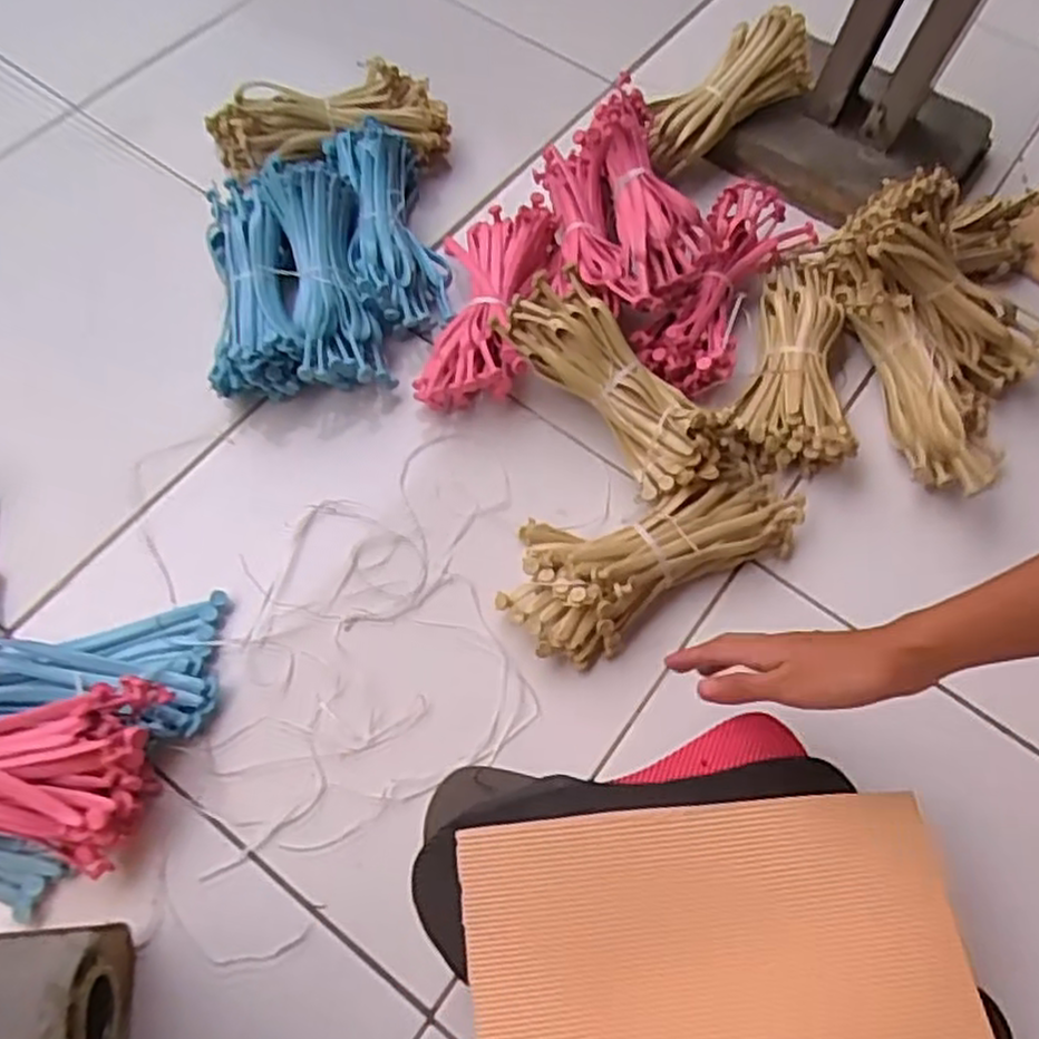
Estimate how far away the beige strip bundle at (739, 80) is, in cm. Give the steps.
Edge pixels: (649, 141), (809, 37)
Physical size ≈ 19.2 cm
Apparent size = √((809 − 649)² + (141 − 37)²) = 191 px
Focal length ≈ 810 px
Depth = focal length × physical size ÷ apparent size = 810 × 19.2 ÷ 191 = 81.4 cm
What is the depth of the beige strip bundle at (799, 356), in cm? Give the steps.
Edge pixels: (785, 259), (802, 468)
Physical size ≈ 18.7 cm
Apparent size = √((802 − 785)² + (468 − 259)²) = 210 px
Depth = focal length × physical size ÷ apparent size = 810 × 18.7 ÷ 210 = 72.1 cm
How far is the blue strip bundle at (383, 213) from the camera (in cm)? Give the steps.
Edge pixels: (357, 127), (420, 332)
Physical size ≈ 19.5 cm
Apparent size = √((420 − 357)² + (332 − 127)²) = 214 px
Depth = focal length × physical size ÷ apparent size = 810 × 19.5 ÷ 214 = 73.8 cm
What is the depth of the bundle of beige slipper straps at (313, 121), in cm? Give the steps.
Edge pixels: (205, 122), (448, 110)
Physical size ≈ 23.7 cm
Apparent size = √((448 − 205)² + (122 − 110)²) = 243 px
Depth = focal length × physical size ÷ apparent size = 810 × 23.7 ÷ 243 = 79.0 cm
